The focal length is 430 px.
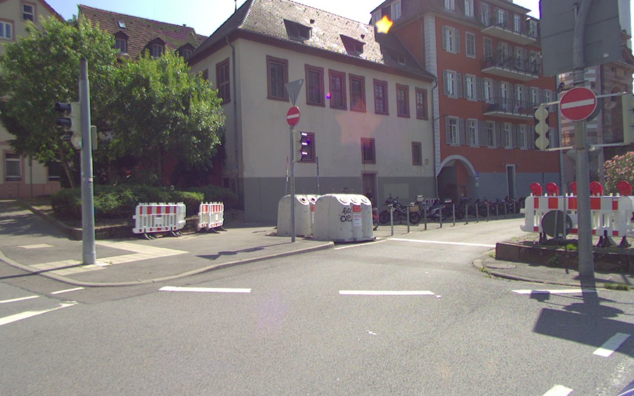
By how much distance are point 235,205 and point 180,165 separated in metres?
3.53

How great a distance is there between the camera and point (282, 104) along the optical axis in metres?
23.6

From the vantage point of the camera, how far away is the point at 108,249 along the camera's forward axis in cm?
1028

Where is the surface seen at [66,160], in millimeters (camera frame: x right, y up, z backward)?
(-12515, 1793, -20434)

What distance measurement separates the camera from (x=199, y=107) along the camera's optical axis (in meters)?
15.4

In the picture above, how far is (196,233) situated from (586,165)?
46.5m

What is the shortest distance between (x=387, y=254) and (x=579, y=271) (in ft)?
13.5

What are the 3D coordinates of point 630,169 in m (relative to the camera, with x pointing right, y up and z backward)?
(12.50, 1.11, -18.20)

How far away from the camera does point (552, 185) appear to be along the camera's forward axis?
146ft

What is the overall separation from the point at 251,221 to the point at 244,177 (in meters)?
2.25

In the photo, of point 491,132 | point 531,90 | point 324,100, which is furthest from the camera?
point 531,90

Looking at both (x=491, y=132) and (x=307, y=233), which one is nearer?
(x=307, y=233)

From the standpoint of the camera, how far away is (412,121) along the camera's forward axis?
3200cm

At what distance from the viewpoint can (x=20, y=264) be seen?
8.24 meters

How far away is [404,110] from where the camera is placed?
104 ft

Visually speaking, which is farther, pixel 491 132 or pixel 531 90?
pixel 531 90

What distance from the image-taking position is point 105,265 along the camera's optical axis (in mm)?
8285

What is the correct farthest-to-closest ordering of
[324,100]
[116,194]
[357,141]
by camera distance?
[357,141], [324,100], [116,194]

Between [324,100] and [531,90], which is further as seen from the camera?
[531,90]

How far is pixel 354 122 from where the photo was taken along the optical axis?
27730 mm

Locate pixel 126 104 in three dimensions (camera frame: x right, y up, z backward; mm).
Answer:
(-7859, 3727, -16974)

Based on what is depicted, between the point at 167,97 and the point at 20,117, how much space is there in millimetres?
5730

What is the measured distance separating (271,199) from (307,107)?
5.84 meters
